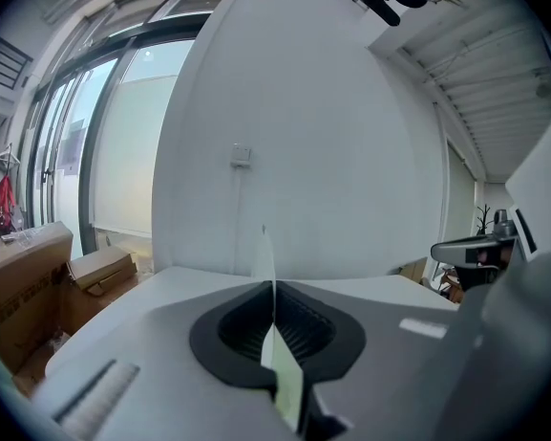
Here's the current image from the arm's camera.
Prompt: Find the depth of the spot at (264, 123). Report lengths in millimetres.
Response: roughly 548 mm

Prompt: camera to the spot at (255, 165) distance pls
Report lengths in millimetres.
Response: roughly 571 mm

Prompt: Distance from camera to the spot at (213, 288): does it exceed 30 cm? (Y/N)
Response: Y

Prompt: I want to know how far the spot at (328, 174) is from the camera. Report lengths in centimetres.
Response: roughly 63.6 cm

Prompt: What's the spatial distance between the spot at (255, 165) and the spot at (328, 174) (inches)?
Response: roughly 13.5 in

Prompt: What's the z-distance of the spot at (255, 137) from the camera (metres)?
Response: roughly 0.551 m

